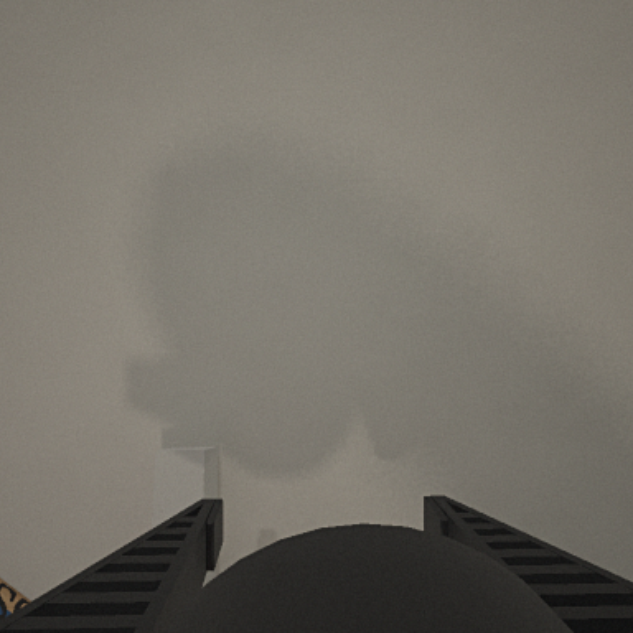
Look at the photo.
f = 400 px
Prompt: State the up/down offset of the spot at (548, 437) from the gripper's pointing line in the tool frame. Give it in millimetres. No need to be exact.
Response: 16 mm up.

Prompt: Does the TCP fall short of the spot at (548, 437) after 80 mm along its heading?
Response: No.

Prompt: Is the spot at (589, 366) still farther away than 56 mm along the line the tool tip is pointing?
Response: No.

